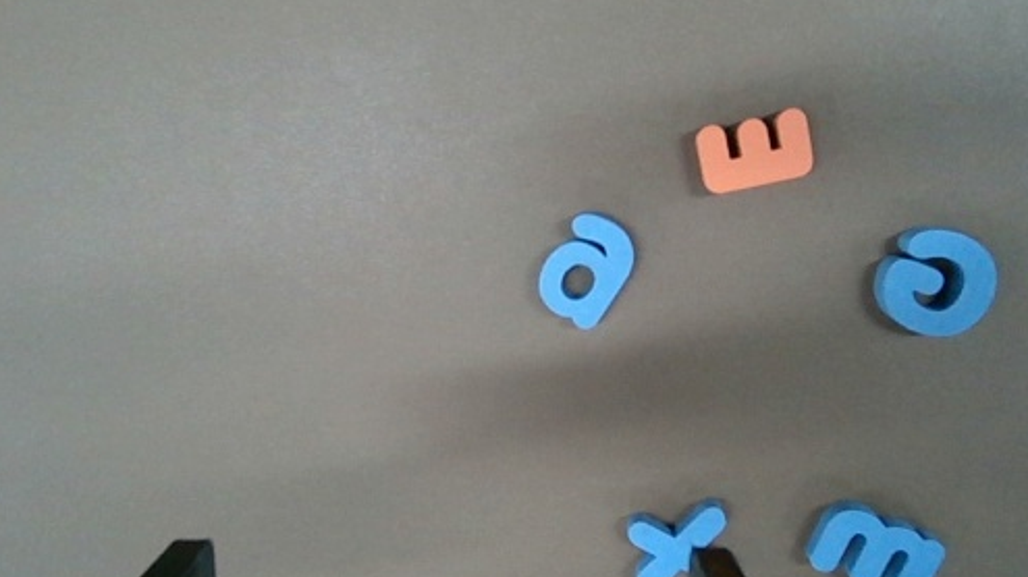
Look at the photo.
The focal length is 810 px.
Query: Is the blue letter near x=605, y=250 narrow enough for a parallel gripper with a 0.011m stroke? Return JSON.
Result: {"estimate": false}
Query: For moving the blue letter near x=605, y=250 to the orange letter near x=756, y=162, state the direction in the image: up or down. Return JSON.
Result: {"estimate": "up"}
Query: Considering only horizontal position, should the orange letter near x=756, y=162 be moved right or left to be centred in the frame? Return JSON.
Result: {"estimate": "left"}
